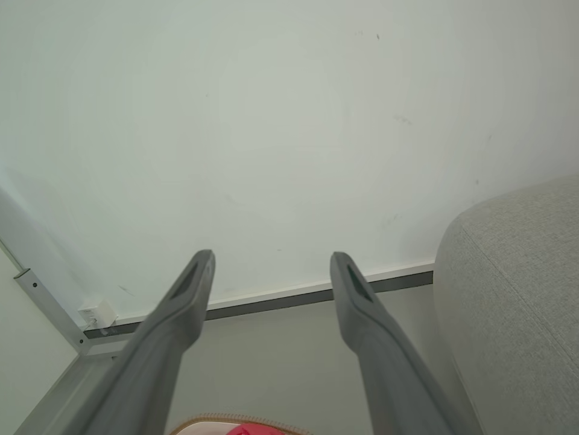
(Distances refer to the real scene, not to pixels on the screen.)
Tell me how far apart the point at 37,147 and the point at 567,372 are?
1.054m

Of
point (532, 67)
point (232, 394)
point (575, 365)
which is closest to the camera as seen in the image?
point (575, 365)

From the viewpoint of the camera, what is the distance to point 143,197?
0.758 metres

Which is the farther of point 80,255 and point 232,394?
point 80,255

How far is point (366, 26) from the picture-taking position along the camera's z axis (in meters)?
0.558

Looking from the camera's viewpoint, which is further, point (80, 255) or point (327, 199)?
point (80, 255)

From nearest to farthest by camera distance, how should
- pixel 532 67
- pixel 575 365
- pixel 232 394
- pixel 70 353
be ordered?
1. pixel 575 365
2. pixel 532 67
3. pixel 232 394
4. pixel 70 353

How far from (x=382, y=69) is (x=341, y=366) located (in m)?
0.619

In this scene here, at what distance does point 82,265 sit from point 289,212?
693 millimetres

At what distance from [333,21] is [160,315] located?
628mm

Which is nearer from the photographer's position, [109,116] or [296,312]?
[109,116]

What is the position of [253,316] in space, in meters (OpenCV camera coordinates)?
(-0.112, 0.304, 0.876)

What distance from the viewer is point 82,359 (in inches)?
32.89

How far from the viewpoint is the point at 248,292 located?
2.821 feet

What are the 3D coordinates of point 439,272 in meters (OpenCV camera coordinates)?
(0.236, 0.088, 0.467)

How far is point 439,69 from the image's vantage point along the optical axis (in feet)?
1.886

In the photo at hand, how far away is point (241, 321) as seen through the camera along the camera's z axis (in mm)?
878

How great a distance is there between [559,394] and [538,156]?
566mm

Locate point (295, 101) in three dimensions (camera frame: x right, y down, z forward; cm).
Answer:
(1.0, -23.9, 62.6)

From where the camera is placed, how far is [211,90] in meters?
0.633

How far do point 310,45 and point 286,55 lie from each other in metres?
0.049

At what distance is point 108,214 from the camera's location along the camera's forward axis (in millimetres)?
793

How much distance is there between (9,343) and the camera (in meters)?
0.665
